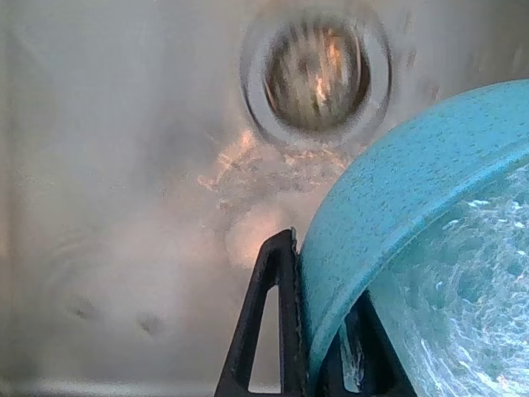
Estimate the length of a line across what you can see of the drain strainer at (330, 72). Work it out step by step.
Real size ≈ 12.1 cm
Endpoints: (241, 69), (388, 75)
Apparent size = √((388 - 241)² + (75 - 69)²) = 147 px
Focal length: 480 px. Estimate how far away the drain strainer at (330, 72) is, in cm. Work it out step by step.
Distance from the camera = focal length · real size / apparent size = 480 · 12.1 / 147 = 39.5 cm
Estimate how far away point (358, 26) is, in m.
0.38
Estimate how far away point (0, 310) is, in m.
0.37
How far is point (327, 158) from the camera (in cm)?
39.9
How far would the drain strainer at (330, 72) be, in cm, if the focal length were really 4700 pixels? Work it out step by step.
Distance from the camera = focal length · real size / apparent size = 4700 · 12.1 / 147 = 386.9 cm
